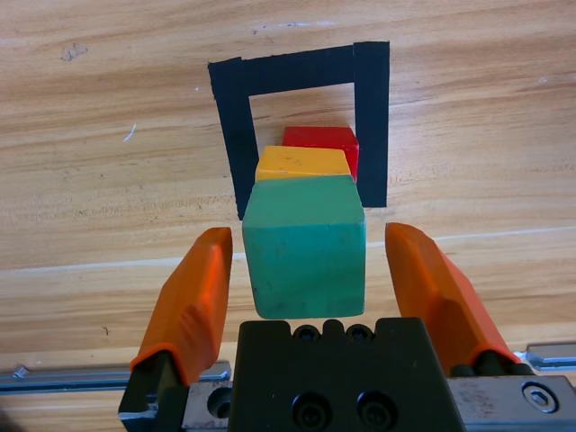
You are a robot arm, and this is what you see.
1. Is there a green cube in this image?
Yes.
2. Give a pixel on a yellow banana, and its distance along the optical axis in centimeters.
Not visible.
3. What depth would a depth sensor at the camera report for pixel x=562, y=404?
6.4 centimetres.
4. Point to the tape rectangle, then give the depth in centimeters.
x=371, y=118, 21.3 centimetres
